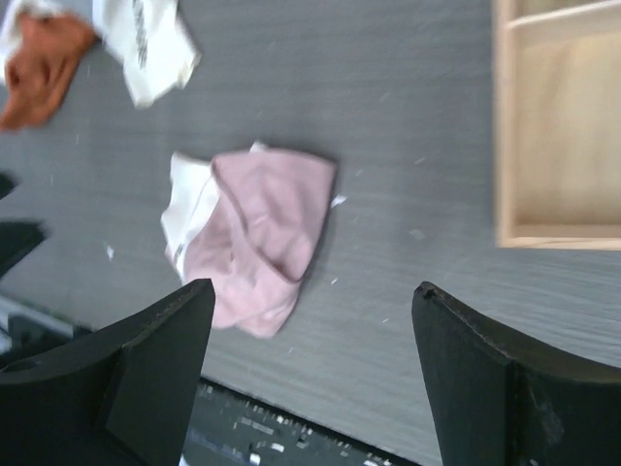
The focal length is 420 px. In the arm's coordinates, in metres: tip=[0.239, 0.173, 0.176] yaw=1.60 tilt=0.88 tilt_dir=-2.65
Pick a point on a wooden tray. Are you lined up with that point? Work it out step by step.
Wooden tray: at (615, 68)
Where the gripper would land if it went straight down: (424, 241)
Error right in the picture: about 0.104 m
Error up in the picture: about 0.101 m
Picture right, in the arm's axes = (cos(yaw), sin(yaw)) = (cos(1.60), sin(1.60)) = (-0.029, 1.000)
Picture up, in the arm's axes = (-sin(yaw), cos(yaw)) = (-1.000, -0.029)
Move = error right * picture right + error up * picture up = 0.104 * (-0.029, 1.000) + 0.101 * (-1.000, -0.029) = (-0.104, 0.101) m
New position = tip + move = (0.239, 0.173) + (-0.104, 0.101) = (0.135, 0.274) m
Distance to move = sqrt((-0.104)^2 + 0.101^2) = 0.145 m
Lined up (within 0.02 m)? 0.145 >= 0.02, so no
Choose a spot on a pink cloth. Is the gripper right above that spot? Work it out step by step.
Pink cloth: at (249, 251)
Where the gripper would land if it went straight down: (424, 241)
Error right in the picture: about -0.117 m
Error up in the picture: about -0.010 m
Picture right, in the arm's axes = (cos(yaw), sin(yaw)) = (cos(1.60), sin(1.60)) = (-0.029, 1.000)
Picture up, in the arm's axes = (-sin(yaw), cos(yaw)) = (-1.000, -0.029)
Move = error right * picture right + error up * picture up = -0.117 * (-0.029, 1.000) + (-0.010) * (-1.000, -0.029) = (0.013, -0.117) m
New position = tip + move = (0.239, 0.173) + (0.013, -0.117) = (0.252, 0.056) m
Distance to move = sqrt(0.013^2 + (-0.117)^2) = 0.118 m
Lined up (within 0.02 m)? 0.118 >= 0.02, so no
